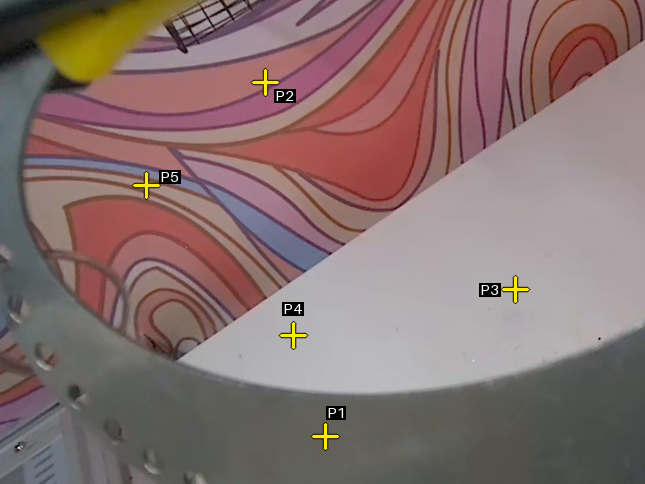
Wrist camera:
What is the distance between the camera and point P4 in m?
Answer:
Approx. 0.641 meters
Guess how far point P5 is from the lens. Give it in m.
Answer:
Approx. 0.666 meters
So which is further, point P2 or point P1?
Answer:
Point P2
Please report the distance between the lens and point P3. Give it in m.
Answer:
Approx. 0.555 meters
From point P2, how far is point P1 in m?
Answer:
Approx. 0.576 meters
